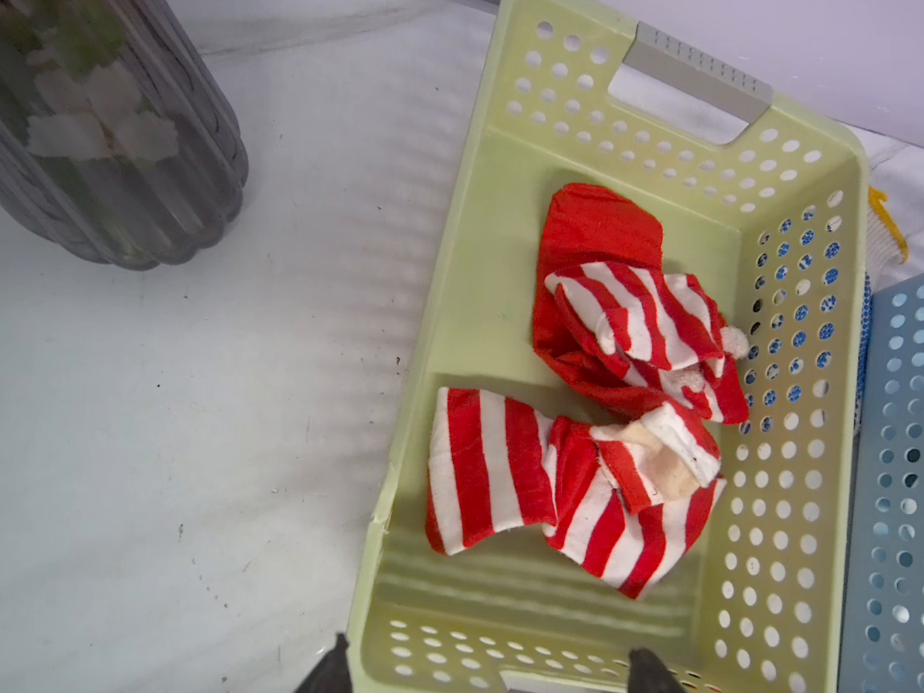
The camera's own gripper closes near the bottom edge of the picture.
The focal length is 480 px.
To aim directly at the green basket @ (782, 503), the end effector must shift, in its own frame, down.
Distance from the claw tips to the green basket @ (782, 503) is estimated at 22 cm.
